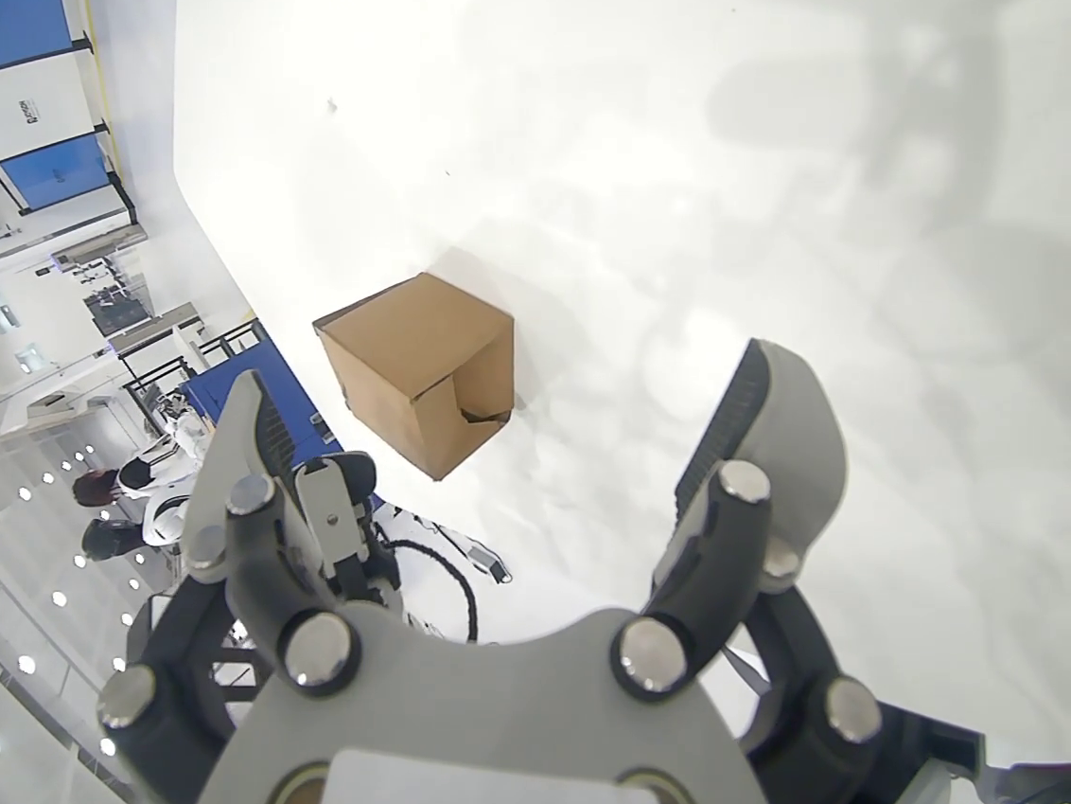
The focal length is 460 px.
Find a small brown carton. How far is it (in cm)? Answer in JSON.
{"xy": [417, 358], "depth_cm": 23.8}
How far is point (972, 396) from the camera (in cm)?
13.1
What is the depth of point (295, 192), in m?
0.38
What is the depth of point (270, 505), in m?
0.08
